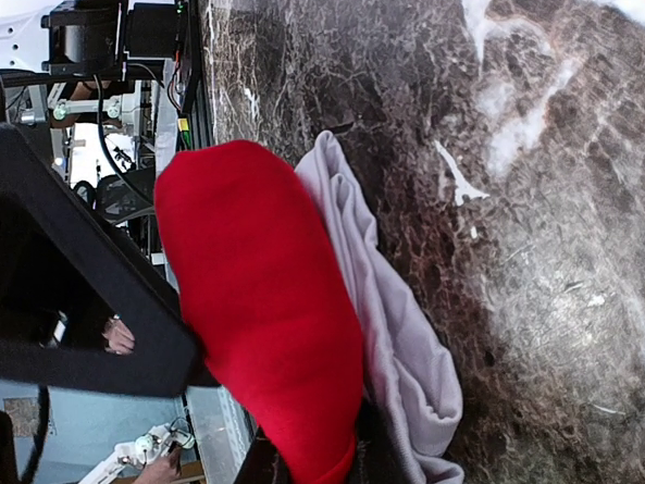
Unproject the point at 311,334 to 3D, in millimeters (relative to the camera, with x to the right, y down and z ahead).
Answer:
(-2, 18, 72)

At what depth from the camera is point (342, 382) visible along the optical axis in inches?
2.83

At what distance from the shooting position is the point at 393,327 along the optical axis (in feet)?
0.29

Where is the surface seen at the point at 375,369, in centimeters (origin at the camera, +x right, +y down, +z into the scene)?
(1.3, 3.1, 8.5)

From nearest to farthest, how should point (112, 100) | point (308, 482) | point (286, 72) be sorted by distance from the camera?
point (308, 482)
point (286, 72)
point (112, 100)

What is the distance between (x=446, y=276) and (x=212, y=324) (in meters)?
0.05

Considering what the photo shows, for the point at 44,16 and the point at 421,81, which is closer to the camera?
the point at 421,81

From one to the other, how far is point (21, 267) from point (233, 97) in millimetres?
166

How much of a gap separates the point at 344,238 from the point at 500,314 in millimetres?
50

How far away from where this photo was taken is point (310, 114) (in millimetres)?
127

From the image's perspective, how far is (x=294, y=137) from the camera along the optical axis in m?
0.14

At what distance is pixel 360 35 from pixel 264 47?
0.08 metres

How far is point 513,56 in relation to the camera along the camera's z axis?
2.23 inches

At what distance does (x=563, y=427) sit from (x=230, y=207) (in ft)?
0.27

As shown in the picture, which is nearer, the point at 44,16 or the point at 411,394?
the point at 411,394

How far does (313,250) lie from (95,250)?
51 mm

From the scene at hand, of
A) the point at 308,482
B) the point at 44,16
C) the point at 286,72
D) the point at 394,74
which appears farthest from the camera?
the point at 44,16

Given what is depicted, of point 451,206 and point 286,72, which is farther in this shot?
point 286,72

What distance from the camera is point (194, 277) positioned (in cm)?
7.8

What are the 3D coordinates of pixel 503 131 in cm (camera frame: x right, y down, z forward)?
(3.4, -2.1, 6.2)

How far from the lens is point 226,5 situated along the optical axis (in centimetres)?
22.2

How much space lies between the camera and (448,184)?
76 millimetres

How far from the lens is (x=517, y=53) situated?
2.20 inches
